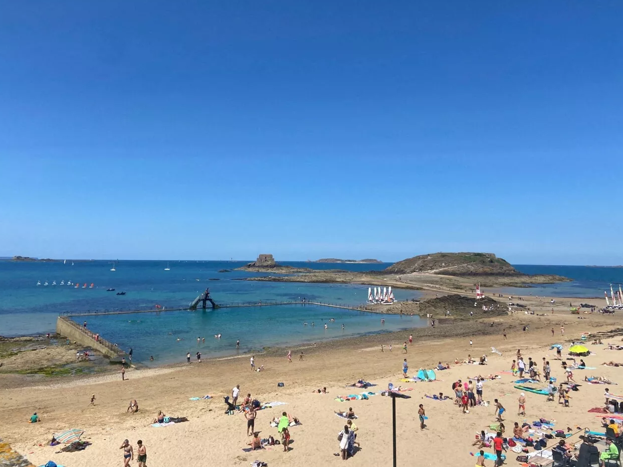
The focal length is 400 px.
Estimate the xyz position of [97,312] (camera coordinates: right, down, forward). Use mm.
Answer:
(-33320, 12441, 62527)

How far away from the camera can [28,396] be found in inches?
966

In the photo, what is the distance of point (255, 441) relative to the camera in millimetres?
15384

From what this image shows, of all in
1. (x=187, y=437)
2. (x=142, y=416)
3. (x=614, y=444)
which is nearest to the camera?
(x=614, y=444)

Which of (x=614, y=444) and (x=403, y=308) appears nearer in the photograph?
(x=614, y=444)

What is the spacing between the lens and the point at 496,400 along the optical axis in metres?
17.8

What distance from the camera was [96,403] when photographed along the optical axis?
22570 mm

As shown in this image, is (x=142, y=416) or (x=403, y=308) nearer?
(x=142, y=416)

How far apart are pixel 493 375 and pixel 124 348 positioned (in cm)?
3322

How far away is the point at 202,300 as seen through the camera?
69627 millimetres

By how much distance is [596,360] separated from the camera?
28457 mm

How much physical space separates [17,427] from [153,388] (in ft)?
26.3

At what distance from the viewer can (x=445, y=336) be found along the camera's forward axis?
1771 inches

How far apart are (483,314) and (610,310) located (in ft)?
65.8

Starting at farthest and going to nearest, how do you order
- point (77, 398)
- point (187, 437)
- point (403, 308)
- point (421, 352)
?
point (403, 308) → point (421, 352) → point (77, 398) → point (187, 437)

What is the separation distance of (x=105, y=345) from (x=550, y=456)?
36.4m

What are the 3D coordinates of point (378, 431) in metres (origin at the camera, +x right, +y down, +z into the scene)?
(2.82, 8.36, 16.82)

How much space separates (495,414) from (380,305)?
177 feet

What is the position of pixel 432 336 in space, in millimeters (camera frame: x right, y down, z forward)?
(13610, 11689, 44841)

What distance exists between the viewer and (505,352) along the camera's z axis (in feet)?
113

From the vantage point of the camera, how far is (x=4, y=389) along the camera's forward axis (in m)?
26.6

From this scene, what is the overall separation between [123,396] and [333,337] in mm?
26405
